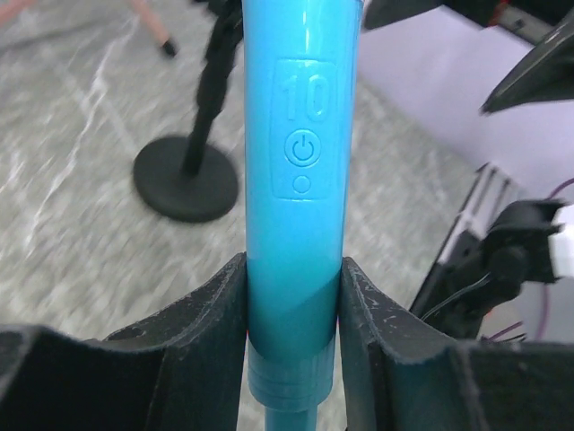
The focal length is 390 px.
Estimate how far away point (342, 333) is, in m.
0.117
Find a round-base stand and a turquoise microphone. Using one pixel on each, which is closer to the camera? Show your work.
Round-base stand: pixel (191, 197), depth ≈ 38.6 cm
Turquoise microphone: pixel (301, 31), depth ≈ 10.0 cm
Compare the depths: 10.0 < 38.6
Answer: turquoise microphone
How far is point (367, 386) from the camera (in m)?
0.069
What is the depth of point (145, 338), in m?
0.071
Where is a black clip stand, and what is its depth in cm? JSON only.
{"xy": [186, 174], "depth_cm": 39.6}
